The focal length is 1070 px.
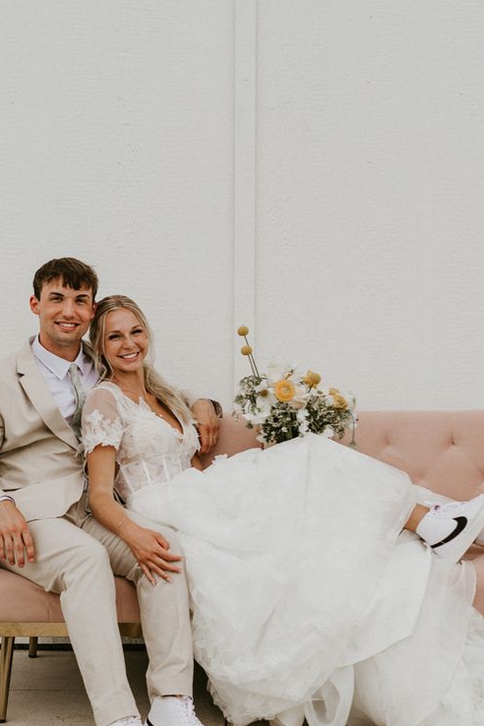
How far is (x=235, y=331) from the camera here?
13.1 feet

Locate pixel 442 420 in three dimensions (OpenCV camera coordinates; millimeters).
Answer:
(713, 205, 3799)

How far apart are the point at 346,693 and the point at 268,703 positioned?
0.75 feet

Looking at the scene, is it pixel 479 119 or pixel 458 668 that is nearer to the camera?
pixel 458 668

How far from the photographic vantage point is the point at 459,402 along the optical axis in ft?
13.1

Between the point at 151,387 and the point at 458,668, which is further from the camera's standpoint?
the point at 151,387

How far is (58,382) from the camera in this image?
3.53m

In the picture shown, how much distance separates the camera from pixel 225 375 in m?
4.05

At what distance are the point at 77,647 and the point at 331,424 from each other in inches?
41.3

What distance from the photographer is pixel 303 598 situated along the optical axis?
3013 mm

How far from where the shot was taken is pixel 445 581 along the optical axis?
308 cm

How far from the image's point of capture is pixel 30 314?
13.3 ft

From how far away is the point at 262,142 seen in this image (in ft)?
13.0

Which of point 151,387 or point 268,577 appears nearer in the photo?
point 268,577

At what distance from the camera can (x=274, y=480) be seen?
3268mm

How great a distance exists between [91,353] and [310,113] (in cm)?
123

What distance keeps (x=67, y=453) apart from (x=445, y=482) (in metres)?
1.31

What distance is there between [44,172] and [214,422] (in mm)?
1159

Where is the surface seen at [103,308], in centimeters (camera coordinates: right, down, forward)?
(-46, -18, 356)

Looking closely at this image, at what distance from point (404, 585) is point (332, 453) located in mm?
495

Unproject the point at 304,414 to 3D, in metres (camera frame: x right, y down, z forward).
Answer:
(0.20, 0.16, 3.42)
